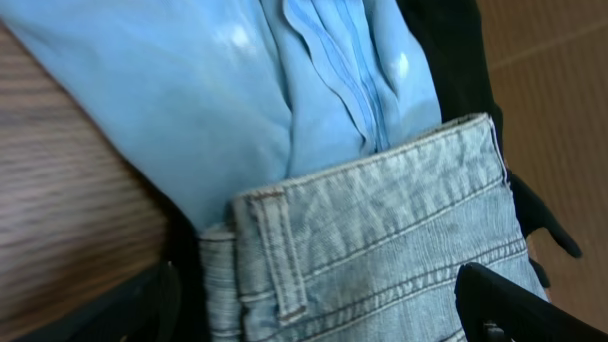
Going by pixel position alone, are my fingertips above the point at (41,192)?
no
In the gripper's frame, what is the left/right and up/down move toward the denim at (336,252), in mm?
9 millimeters to the right; 29 millimeters down
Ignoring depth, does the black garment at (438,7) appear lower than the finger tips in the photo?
no
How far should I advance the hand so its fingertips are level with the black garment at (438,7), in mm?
188 millimeters
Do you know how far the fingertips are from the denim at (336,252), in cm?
5.5 centimeters
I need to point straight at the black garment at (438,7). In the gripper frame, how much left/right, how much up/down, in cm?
8.7 centimeters to the right; 7.5 centimeters up
